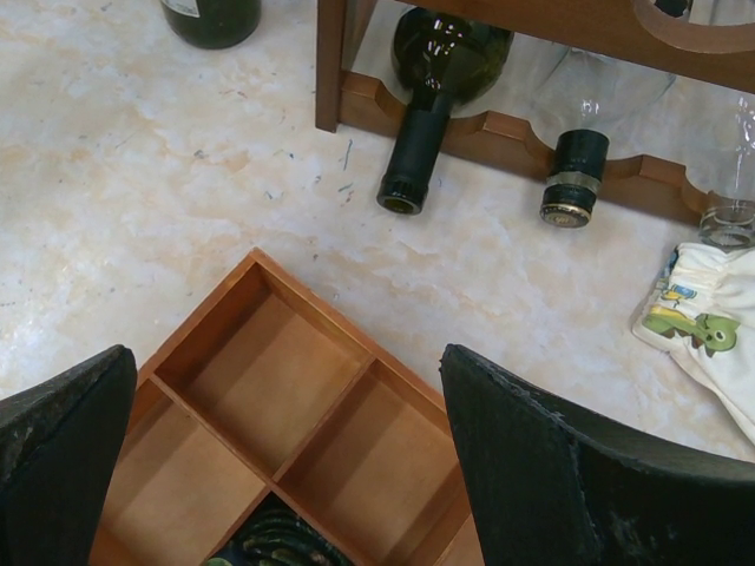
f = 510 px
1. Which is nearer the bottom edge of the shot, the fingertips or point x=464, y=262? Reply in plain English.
The fingertips are nearer the bottom of the shot than point x=464, y=262.
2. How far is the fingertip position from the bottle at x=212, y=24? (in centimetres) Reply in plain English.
Straight-line range from the fingertips to the bottle at x=212, y=24: 29.3 cm.
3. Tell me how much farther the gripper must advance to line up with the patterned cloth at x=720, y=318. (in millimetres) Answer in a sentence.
Looking down the gripper's axis, the fingertips are behind the patterned cloth at x=720, y=318 by 91 mm.
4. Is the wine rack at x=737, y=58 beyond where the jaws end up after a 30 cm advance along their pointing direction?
no
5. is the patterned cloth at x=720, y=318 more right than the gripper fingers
yes
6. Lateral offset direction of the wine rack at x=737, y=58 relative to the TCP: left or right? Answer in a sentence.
To bring the tool in line with the wine rack at x=737, y=58, nudge it right.
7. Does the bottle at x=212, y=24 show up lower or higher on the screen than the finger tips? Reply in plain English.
The bottle at x=212, y=24 is higher in the photo.
